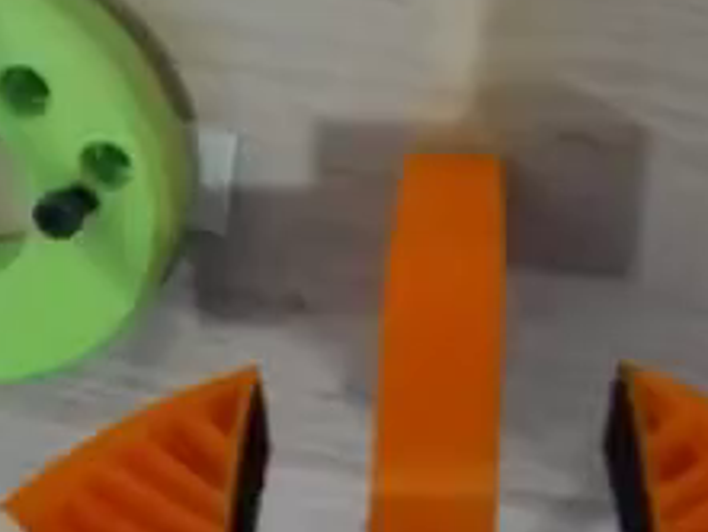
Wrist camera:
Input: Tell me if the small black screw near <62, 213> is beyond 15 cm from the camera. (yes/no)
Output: Yes.
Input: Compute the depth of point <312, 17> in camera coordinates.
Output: About 22.6 cm.
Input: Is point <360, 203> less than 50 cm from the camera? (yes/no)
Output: Yes.
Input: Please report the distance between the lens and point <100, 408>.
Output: About 27.1 cm.
